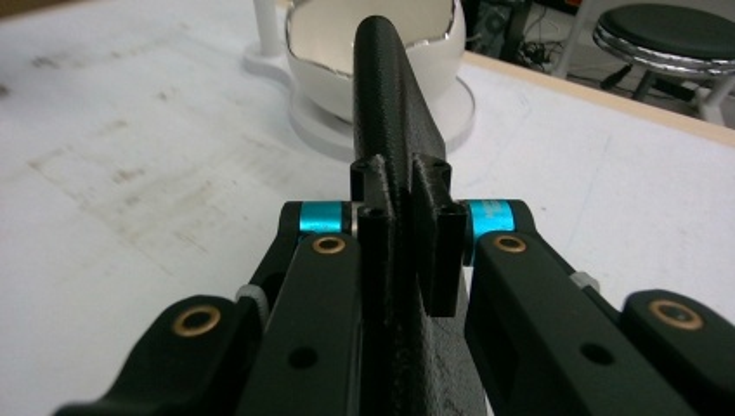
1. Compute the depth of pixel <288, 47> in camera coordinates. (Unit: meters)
0.272 meters.
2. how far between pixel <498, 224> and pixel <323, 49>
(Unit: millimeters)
243 millimeters.
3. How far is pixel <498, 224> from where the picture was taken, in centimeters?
8.9 centimeters.
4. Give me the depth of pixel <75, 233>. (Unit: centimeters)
23.9 centimeters.
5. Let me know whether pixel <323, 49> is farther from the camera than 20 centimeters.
Yes.
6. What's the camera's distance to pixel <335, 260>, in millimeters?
72 millimeters.
